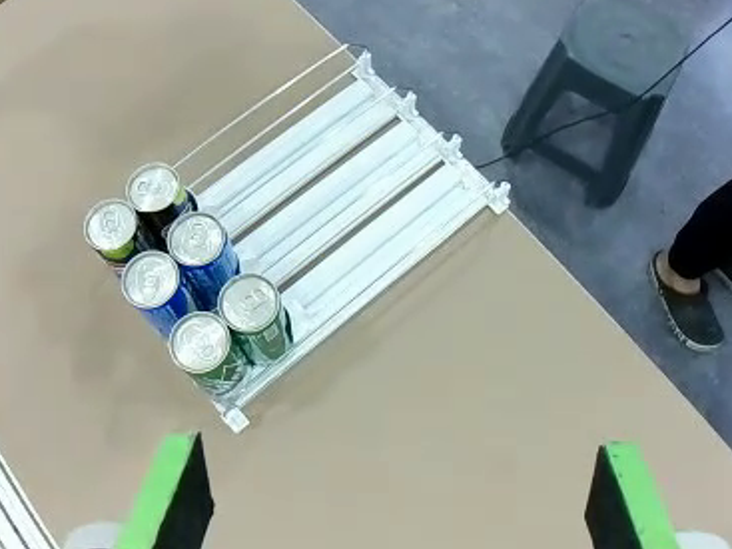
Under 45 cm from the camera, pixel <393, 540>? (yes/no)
no
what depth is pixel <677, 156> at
Depth: 182 cm.
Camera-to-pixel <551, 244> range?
173 cm.
